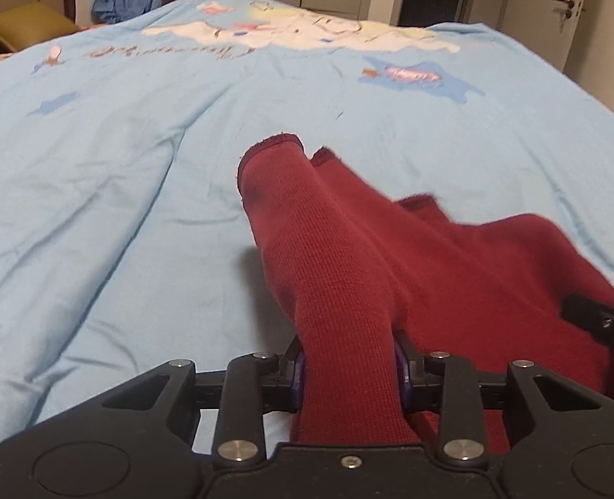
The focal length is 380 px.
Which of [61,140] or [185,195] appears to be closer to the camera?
[185,195]

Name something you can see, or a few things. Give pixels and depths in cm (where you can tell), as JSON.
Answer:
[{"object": "light blue bed cover", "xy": [116, 180], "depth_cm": 31.2}, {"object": "dark red knit garment", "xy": [399, 263]}, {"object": "yellow-green cushion", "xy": [23, 23]}]

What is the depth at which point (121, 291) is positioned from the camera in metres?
0.23

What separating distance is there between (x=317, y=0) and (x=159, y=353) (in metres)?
2.70

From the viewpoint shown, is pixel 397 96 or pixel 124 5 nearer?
pixel 397 96

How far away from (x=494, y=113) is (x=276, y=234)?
1.868 feet

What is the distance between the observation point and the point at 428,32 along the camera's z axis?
1.21m

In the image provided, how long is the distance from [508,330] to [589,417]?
0.15 metres

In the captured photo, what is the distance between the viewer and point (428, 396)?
94 millimetres

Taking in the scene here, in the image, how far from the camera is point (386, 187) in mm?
368

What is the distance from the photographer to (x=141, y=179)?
32.0cm

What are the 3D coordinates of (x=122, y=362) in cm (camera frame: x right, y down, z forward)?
(-10.6, 6.3, 19.4)

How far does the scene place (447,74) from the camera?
29.09 inches

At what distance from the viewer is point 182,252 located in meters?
0.27

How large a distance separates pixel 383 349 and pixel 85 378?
0.17 m

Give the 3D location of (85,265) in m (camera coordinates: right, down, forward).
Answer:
(-0.156, 0.012, 0.238)

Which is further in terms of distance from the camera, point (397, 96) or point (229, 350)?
point (397, 96)

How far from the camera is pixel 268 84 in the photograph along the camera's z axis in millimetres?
574
